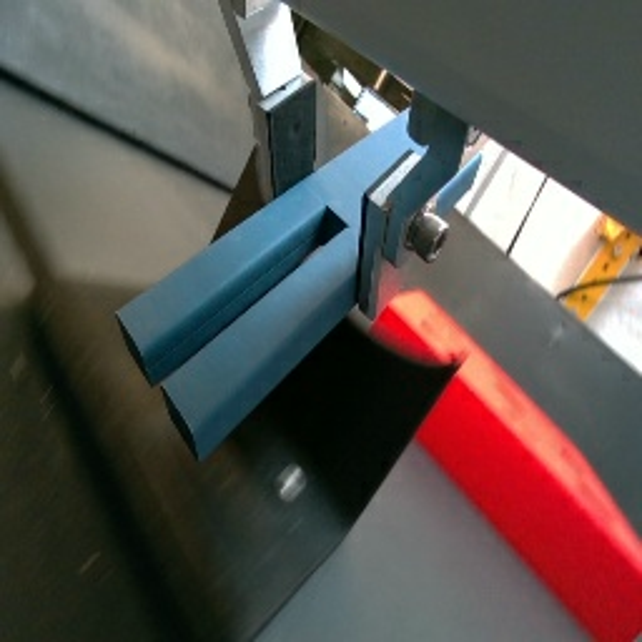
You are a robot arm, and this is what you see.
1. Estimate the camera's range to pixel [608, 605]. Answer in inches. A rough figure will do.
~10 in.
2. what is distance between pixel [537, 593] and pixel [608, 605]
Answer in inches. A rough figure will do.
~2 in.
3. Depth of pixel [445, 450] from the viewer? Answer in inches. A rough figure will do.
~11 in.
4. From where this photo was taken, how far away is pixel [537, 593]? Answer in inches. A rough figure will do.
~10 in.
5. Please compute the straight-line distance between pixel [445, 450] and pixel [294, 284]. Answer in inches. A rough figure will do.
~8 in.
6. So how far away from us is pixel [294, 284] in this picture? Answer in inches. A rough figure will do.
~5 in.
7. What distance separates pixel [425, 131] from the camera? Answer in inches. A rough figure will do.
~4 in.
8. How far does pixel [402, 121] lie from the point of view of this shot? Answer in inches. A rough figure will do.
~7 in.
